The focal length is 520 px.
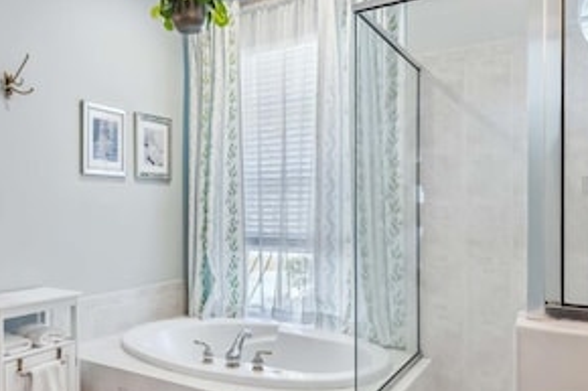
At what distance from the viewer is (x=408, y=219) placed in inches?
104

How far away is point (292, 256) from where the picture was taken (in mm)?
3382

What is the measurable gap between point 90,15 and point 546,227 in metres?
2.77

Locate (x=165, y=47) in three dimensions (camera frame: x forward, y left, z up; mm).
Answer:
(3657, 946, 1061)

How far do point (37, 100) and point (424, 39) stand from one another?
2037mm

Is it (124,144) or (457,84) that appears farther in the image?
(124,144)

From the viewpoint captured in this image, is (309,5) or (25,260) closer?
(25,260)

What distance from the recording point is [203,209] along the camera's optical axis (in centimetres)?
364

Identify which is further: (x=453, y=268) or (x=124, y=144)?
(x=124, y=144)

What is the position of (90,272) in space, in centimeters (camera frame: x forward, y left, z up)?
(301, 125, -47)

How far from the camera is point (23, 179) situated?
260 centimetres

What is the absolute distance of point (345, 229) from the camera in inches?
126

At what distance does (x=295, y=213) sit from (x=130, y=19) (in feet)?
5.51

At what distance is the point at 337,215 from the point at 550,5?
204cm

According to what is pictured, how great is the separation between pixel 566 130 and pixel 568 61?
0.16 meters

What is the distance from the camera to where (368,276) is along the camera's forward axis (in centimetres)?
260

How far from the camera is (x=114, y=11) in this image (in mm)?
3209

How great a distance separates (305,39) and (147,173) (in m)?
1.36

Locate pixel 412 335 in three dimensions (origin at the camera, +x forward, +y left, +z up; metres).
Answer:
(2.56, -0.53, -0.66)

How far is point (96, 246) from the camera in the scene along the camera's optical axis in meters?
3.06

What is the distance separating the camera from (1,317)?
2.11 meters
